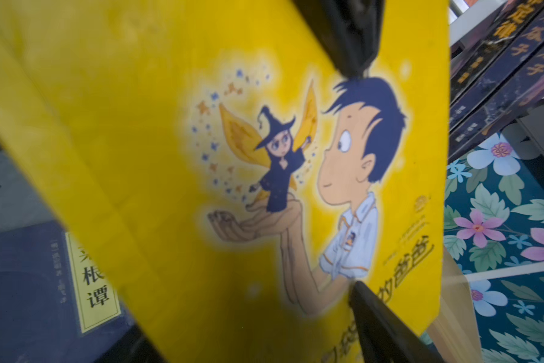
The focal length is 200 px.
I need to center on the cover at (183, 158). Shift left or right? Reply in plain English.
The answer is left.
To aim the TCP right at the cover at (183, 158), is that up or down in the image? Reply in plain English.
Should be up.
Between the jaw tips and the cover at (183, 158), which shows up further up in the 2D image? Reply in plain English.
The cover at (183, 158) is further up in the 2D image.
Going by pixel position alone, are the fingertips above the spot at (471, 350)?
Yes.
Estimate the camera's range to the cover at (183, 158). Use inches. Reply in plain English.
The depth is 2.0 inches.
